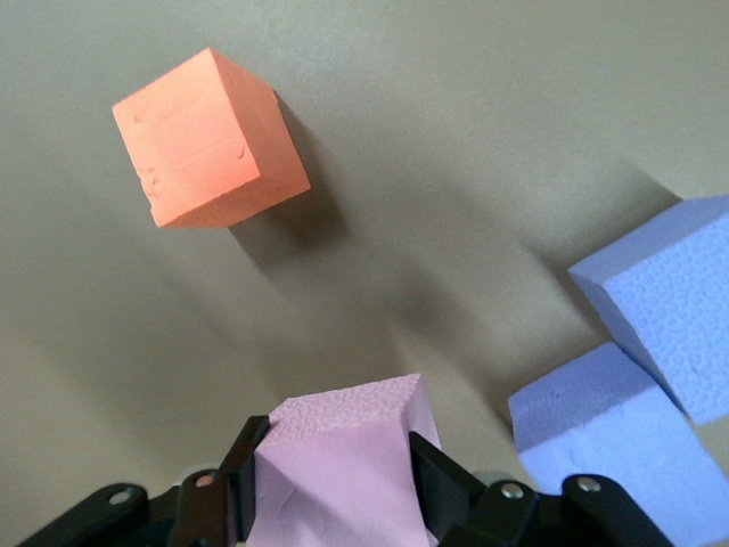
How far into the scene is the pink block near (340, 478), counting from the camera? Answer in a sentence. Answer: The estimated depth of the pink block near (340, 478) from the camera is 0.126 meters.
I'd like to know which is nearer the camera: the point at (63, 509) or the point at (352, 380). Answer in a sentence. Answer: Comparing the point at (63, 509) with the point at (352, 380), the nearer to the camera is the point at (352, 380).
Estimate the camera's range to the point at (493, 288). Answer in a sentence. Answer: The distance from the camera to the point at (493, 288) comes out to 0.223 meters.
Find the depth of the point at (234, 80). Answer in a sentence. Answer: Relative to the camera, the point at (234, 80) sits at a depth of 0.204 meters.
